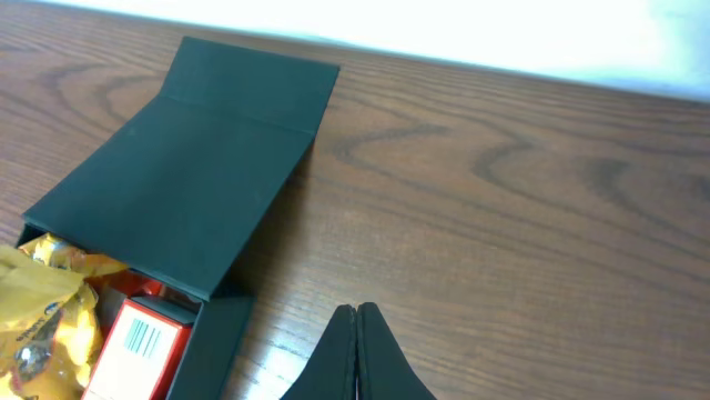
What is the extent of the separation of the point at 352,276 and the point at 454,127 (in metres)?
0.17

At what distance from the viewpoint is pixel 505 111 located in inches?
12.93

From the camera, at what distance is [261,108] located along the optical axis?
1.245ft

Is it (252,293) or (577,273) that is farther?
(252,293)

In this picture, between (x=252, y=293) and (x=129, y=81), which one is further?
(x=129, y=81)

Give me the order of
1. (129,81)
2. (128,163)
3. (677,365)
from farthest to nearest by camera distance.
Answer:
1. (129,81)
2. (128,163)
3. (677,365)

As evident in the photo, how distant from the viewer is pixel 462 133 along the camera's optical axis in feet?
1.09

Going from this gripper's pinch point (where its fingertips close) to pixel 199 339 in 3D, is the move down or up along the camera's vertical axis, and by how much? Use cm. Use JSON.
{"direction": "down", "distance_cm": 7.0}

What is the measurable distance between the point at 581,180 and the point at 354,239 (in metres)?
0.20

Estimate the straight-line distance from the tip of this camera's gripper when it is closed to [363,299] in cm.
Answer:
23.2

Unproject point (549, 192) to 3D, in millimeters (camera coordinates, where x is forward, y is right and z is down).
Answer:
(306, 169, -5)

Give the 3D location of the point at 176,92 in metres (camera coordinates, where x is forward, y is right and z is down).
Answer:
(0.407, -0.198, -0.119)

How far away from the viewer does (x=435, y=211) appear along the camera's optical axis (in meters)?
0.32

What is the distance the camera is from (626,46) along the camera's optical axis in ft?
0.92

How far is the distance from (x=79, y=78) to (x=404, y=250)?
45.0 cm

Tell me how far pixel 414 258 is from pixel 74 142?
0.42 metres

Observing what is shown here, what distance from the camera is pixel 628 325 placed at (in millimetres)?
275

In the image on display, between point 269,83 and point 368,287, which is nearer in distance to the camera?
point 368,287

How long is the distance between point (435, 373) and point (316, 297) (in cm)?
11.9

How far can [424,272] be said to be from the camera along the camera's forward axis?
1.029 ft

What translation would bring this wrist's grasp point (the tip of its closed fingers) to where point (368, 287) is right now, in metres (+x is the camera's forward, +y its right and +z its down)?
(0.226, 0.016, 0.044)

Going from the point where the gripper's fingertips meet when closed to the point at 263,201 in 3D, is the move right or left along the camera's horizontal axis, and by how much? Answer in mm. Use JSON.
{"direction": "left", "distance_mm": 76}

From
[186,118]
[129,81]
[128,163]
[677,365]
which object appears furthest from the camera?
[129,81]

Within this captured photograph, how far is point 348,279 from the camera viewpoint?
32.6 centimetres

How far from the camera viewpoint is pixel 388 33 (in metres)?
0.35

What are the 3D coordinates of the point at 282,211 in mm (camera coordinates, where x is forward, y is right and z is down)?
(352, -68, 13)

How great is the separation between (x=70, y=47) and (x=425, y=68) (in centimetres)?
45.2
